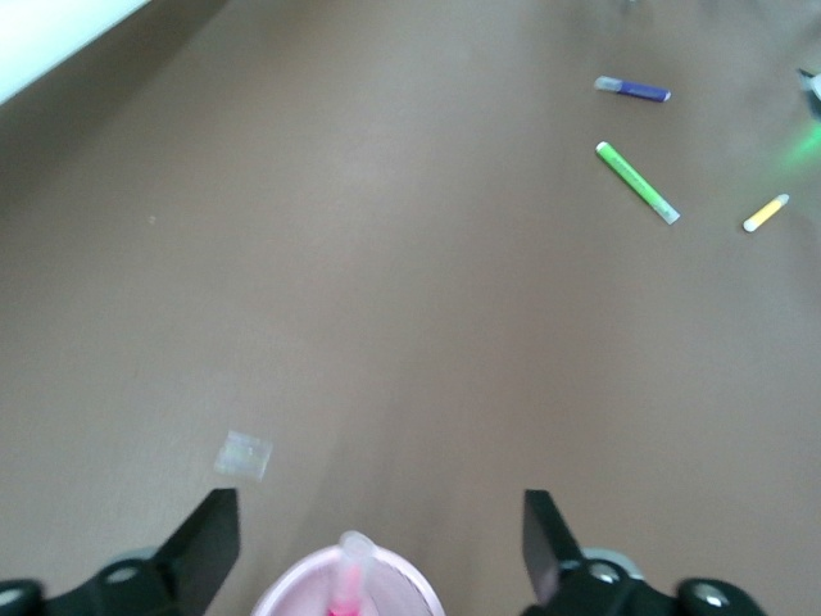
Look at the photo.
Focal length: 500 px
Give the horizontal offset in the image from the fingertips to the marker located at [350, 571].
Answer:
Roughly 2.3cm to the left.
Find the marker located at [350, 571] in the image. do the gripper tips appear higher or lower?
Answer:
The gripper tips are higher in the image.
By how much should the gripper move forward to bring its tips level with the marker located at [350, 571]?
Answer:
About 9.0cm.
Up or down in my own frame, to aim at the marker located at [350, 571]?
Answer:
Shift down, then it points at the marker located at [350, 571].
